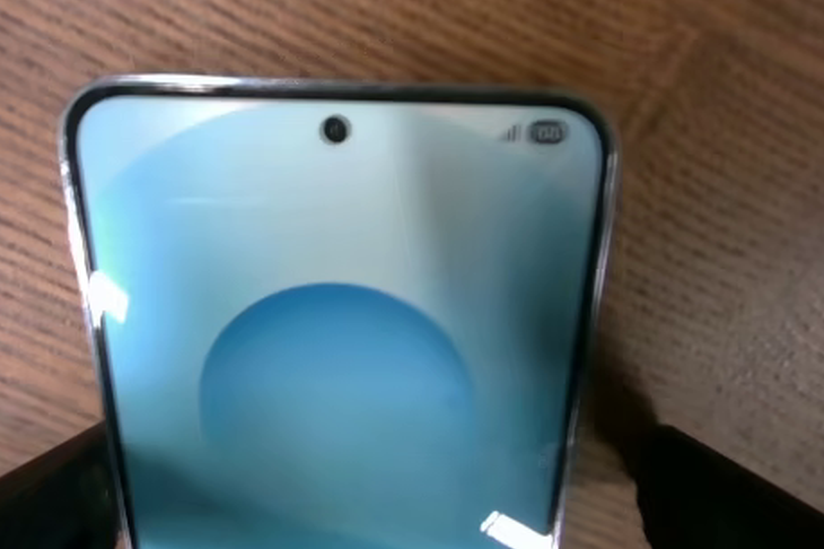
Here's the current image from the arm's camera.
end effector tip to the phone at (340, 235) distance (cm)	4
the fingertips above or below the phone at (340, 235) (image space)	below
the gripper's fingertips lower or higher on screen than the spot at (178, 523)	higher
